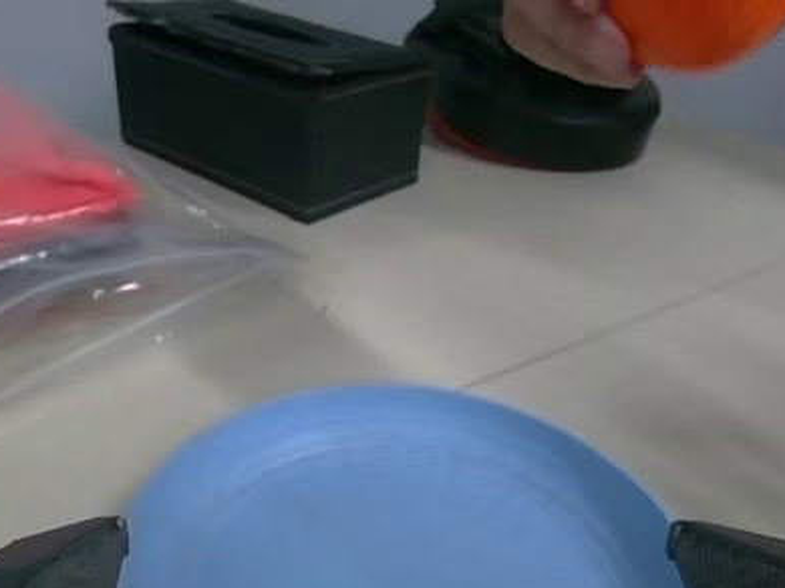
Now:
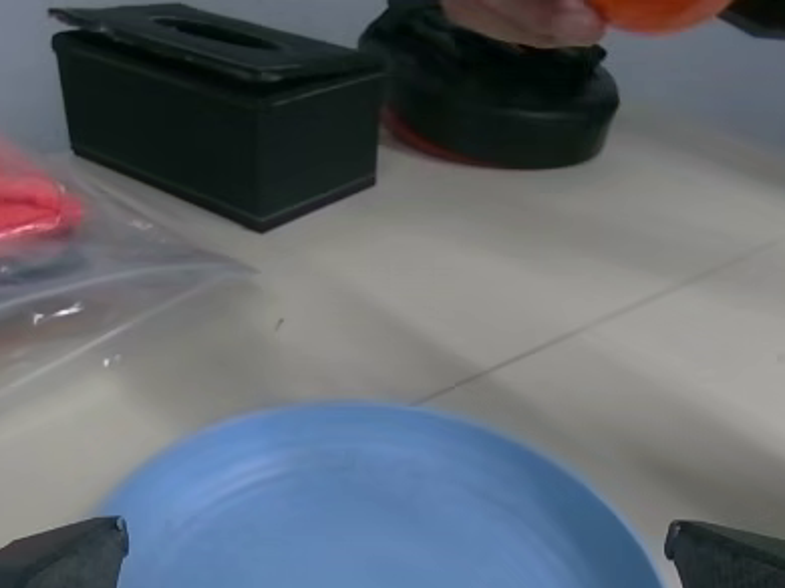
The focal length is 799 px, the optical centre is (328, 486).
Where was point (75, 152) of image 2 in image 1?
[125, 140]
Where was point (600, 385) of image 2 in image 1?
[636, 381]
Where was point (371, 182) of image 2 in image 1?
[413, 179]
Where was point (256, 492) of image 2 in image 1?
[303, 467]
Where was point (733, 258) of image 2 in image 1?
[770, 264]
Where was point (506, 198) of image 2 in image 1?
[546, 198]
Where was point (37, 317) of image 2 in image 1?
[97, 292]
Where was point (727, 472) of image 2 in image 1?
[759, 467]
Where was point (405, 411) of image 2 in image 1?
[448, 396]
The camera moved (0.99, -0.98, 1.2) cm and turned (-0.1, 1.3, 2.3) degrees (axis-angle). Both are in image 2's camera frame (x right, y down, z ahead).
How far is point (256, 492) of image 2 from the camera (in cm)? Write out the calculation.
Match in image 1: (303, 467)
Lens distortion: small
Without the rotation = (303, 467) rotated by (0.1, -1.3, -2.3) degrees = (284, 467)
Disparity in x = 284 - 256 = 28 px
Pixels from centre = 284 - 328 = -44 px
Depth = (focal length * move right - pixels from centre * move ahead) / disparity = (799 * 0.99 - (-44) * 1.2) / 28 = (791.01 - (-52.8)) / 28 = 843.81 / 28 = 30.1 cm
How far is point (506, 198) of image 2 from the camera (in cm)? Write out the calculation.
Match in image 1: (546, 198)
Lens distortion: small
Without the rotation = (546, 198) rotated by (0.1, -1.3, -2.3) degrees = (515, 190)
Disparity in x = 515 - 506 = 9 px, too small to triangulate
Depth ~ 56.9 cm
